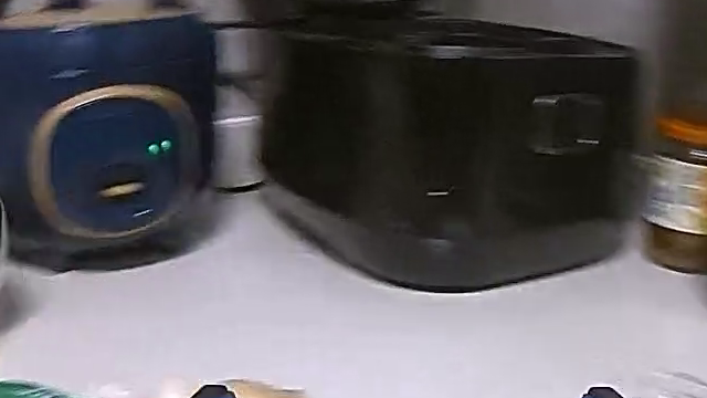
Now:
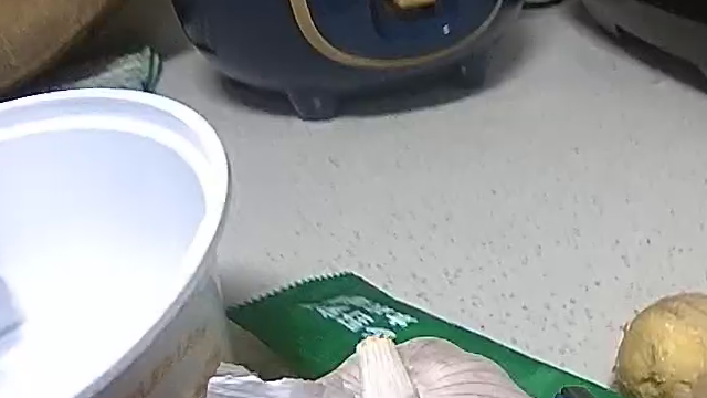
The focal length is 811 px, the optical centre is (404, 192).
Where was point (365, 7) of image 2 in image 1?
[90, 193]
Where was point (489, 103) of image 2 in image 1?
[178, 265]
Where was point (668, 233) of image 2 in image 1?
[274, 354]
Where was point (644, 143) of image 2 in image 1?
[280, 296]
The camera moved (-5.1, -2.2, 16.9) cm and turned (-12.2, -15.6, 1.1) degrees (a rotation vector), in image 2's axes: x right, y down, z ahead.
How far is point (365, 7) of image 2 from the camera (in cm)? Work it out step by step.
In image 1: (90, 193)
Lens distortion: too large to triangulate
Depth by eye ≈ 38.2 cm
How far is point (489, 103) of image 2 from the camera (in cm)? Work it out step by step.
In image 1: (178, 265)
Lens distortion: too large to triangulate
Depth by eye ≈ 44.4 cm
